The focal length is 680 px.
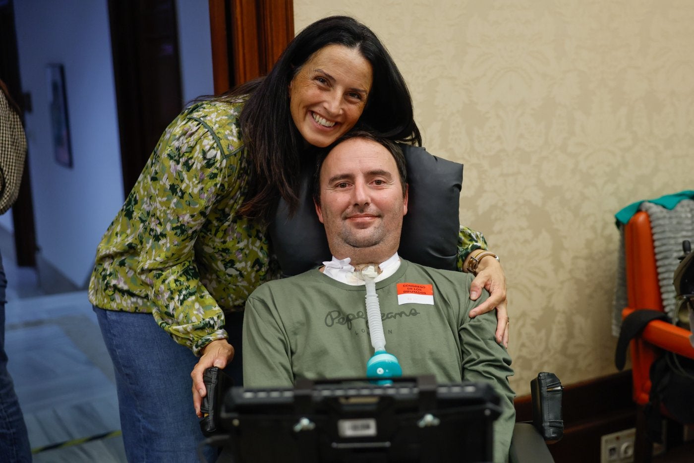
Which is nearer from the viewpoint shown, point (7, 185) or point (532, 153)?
point (7, 185)

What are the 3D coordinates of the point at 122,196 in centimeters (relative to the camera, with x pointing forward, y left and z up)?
(451, 148, 23)

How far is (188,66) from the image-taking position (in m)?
2.97

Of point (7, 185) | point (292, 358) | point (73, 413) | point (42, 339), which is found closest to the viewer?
point (292, 358)

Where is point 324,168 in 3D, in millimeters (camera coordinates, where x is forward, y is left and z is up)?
(1688, 56, 155)

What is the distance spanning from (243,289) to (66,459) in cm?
145

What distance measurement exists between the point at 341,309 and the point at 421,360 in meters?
0.22

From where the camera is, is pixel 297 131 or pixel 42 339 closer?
pixel 297 131

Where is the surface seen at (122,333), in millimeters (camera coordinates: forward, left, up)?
(1685, 553, -251)

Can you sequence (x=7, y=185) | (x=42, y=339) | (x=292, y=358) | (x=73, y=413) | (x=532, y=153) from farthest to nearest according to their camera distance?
(x=42, y=339) > (x=73, y=413) > (x=532, y=153) > (x=7, y=185) > (x=292, y=358)

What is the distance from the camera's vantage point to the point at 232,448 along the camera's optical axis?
3.27 ft

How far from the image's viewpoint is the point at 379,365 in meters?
1.36

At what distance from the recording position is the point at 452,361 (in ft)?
5.11

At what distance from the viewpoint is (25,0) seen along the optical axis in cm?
538

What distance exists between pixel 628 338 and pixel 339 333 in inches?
46.8

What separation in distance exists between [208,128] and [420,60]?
99 centimetres

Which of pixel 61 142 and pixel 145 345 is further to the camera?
pixel 61 142

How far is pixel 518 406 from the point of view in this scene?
8.24 feet

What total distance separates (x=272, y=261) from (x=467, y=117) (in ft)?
3.19

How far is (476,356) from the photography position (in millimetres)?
1559

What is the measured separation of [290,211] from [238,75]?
1.90ft

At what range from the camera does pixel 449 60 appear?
2.29 metres

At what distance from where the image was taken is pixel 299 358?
1.56 metres
